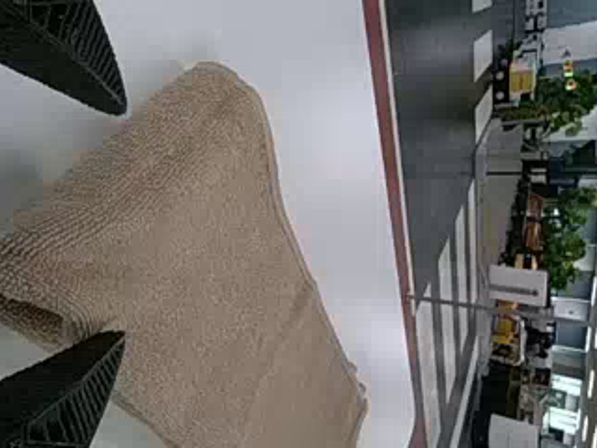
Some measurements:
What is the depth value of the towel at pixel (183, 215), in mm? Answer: ~212 mm
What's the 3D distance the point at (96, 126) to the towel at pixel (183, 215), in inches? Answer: ~2.5 in
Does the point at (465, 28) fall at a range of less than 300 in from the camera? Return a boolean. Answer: true
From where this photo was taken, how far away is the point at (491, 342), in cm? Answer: ~830.5 cm
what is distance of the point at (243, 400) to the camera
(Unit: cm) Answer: ~27.9 cm
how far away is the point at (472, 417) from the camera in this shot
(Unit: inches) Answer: ~284.8 in
